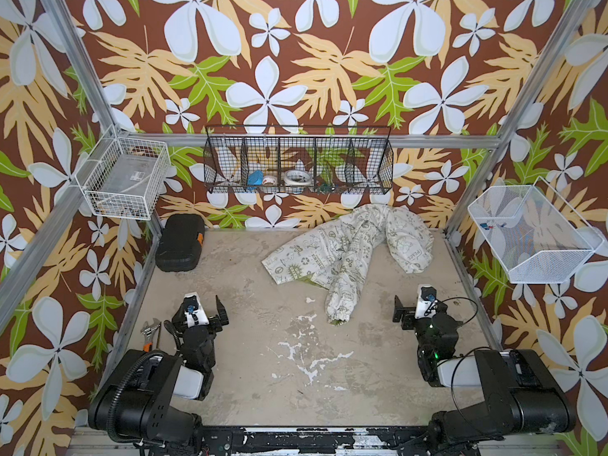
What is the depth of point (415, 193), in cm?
114.6
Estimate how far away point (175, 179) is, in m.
1.083
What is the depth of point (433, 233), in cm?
124.7
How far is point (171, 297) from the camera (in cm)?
103.1
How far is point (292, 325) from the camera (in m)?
0.972
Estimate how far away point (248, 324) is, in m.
0.992
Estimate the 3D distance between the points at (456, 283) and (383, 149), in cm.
53.6
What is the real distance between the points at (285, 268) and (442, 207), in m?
0.666
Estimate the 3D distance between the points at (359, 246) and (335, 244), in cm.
8.6
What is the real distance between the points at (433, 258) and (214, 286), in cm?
78.6
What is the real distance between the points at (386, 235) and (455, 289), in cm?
29.9
